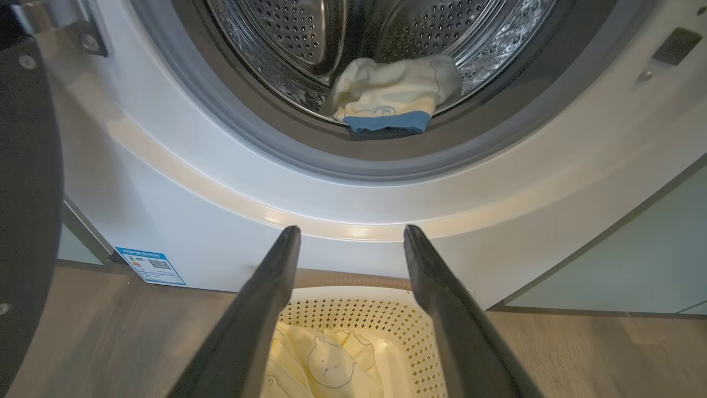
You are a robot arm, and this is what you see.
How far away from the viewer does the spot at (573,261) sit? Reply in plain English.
35.3 cm.
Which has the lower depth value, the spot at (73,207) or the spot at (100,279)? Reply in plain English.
The spot at (73,207) is closest.
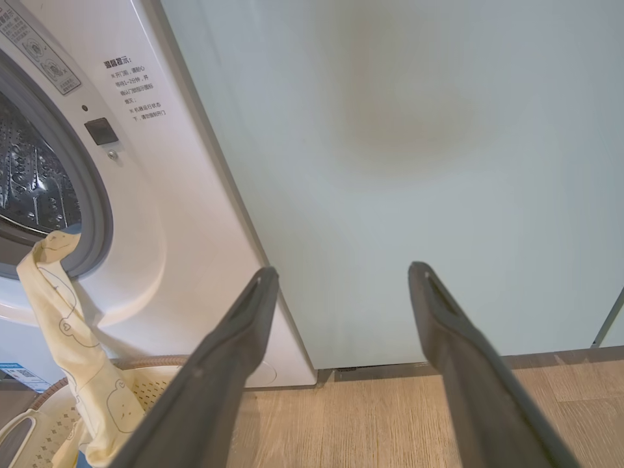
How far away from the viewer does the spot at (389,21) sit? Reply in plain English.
20.8 cm.
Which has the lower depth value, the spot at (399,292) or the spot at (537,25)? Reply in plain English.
The spot at (537,25) is closest.
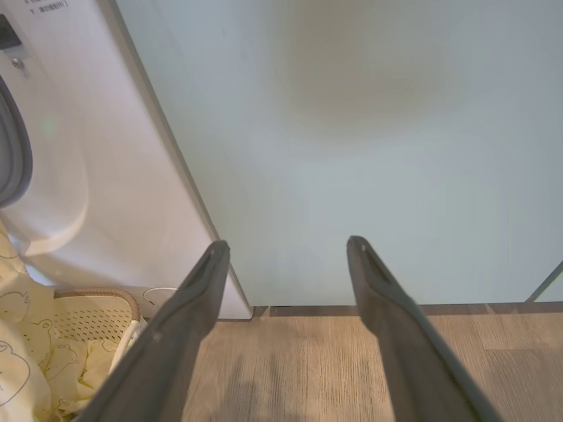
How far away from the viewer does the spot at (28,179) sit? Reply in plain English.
32.2 cm.
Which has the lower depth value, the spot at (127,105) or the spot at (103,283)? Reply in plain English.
The spot at (127,105) is closest.
